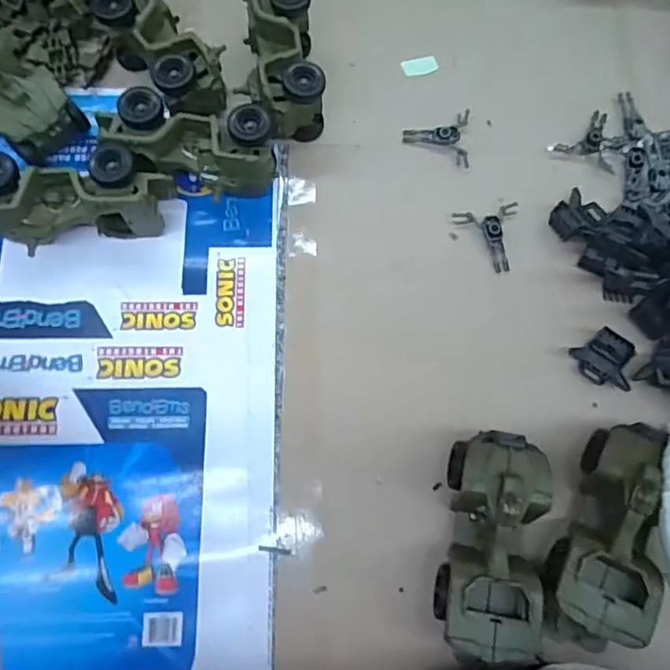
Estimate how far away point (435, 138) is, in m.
0.640
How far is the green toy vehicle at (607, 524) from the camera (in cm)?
49.1
